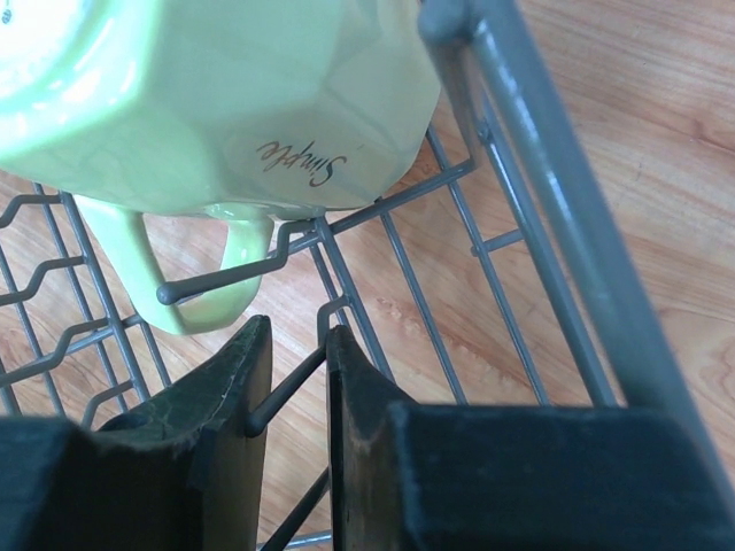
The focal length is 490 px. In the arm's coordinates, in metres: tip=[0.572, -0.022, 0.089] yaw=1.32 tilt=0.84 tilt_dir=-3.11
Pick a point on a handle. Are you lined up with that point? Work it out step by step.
Handle: pixel (201, 316)
Spot straight below the gripper: (353, 301)
Gap right in the image ≈ -0.018 m
Gap up in the image ≈ 0.008 m, after correcting for the viewing angle (in raw pixels, the point is below the landing spot)
Image right, in the arm's axes = (cos(yaw), sin(yaw)) = (cos(1.32), sin(1.32)) = (0.248, 0.969)
Image up, in the arm's axes = (-sin(yaw), cos(yaw)) = (-0.969, 0.248)
Move = gap right × image right + gap up × image up = -0.018 × (0.248, 0.969) + 0.008 × (-0.969, 0.248) = (-0.012, -0.015) m
Target = tip + move = (0.572, -0.022) + (-0.012, -0.015) = (0.560, -0.037) m
Length of the move = √((-0.012)² + (-0.015)²) = 0.019 m
Lined up (within 0.02 m)? 0.019 < 0.02, so yes
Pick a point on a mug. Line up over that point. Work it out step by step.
Mug: pixel (231, 111)
Spot straight below the gripper: (353, 301)
Gap right in the image ≈ 0.011 m, after correcting for the viewing angle (in raw pixels, the point is left of the landing spot)
Gap up in the image ≈ 0.050 m
Image right, in the arm's axes = (cos(yaw), sin(yaw)) = (cos(1.32), sin(1.32)) = (0.248, 0.969)
Image up, in the arm's axes = (-sin(yaw), cos(yaw)) = (-0.969, 0.248)
Move = gap right × image right + gap up × image up = 0.011 × (0.248, 0.969) + 0.050 × (-0.969, 0.248) = (-0.046, 0.023) m
Target = tip + move = (0.572, -0.022) + (-0.046, 0.023) = (0.526, 0.001) m
Length of the move = √((-0.046)² + 0.023²) = 0.051 m
Lined up before the move (within 0.02 m)? 0.051 ≥ 0.02, so no
